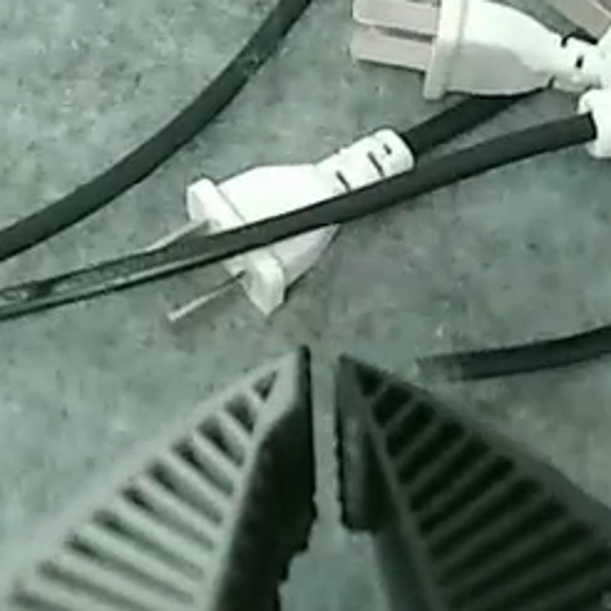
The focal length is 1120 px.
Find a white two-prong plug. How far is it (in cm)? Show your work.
Pixel: (468, 45)
Opposite edges: (350, 43), (554, 32)
Span in pixels = √((554 − 350)² + (43 − 32)²) = 204 px
True span ≈ 3.8 cm
Distance = focal length × true span / span in pixels = 1120 × 3.8 / 204 = 20.9 cm
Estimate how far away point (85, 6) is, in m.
0.22
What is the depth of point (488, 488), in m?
0.10
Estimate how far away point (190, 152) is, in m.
0.21
